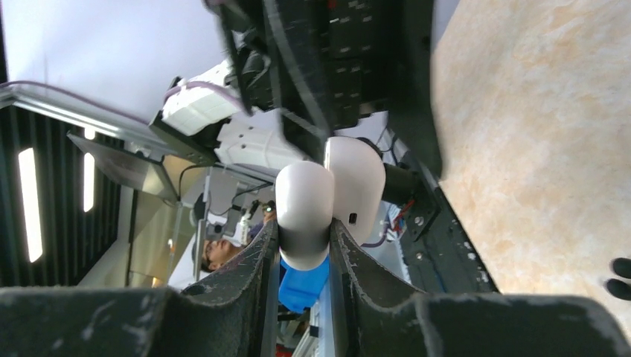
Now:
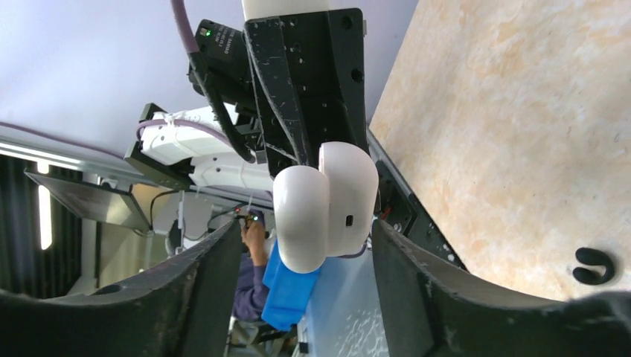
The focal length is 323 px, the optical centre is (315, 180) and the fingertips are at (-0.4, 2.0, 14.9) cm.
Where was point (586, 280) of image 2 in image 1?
[620, 294]
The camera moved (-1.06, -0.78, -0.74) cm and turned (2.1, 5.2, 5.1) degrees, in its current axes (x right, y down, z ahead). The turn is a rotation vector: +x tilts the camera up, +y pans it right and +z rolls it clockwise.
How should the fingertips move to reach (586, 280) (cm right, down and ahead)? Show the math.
Match in image 1: (620, 294)
Lens distortion: small
Without the rotation = (620, 294) rotated by (-2.1, -5.2, -5.1) degrees = (580, 273)
Parallax in y = 273 − 280 = -7 px, too small to triangulate
Estimated depth ≈ 22.8 cm
Right of the camera ≈ 19.4 cm
Down from the camera ≈ 7.2 cm
Offset = (right, down, depth) − fingertips = (19.4, 7.2, 22.8) − (-0.4, 2.0, 14.9) = (19.8, 5.2, 7.9) cm
Between the fingers? no
